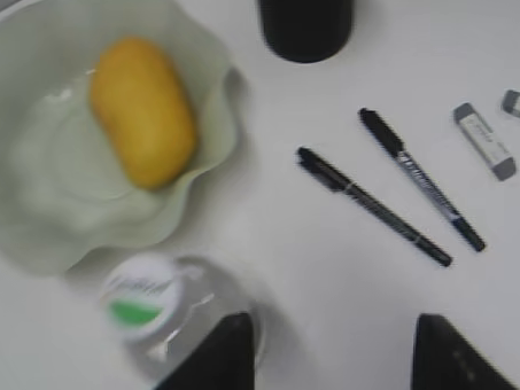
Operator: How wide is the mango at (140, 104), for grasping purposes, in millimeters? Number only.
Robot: 61
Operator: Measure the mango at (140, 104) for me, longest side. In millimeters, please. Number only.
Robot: 104
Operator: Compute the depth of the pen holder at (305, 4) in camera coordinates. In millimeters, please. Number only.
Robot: 398
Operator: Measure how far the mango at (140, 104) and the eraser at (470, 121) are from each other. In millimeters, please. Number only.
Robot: 237
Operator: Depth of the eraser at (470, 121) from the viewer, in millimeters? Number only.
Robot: 424
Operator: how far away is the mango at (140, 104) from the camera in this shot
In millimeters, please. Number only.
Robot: 383
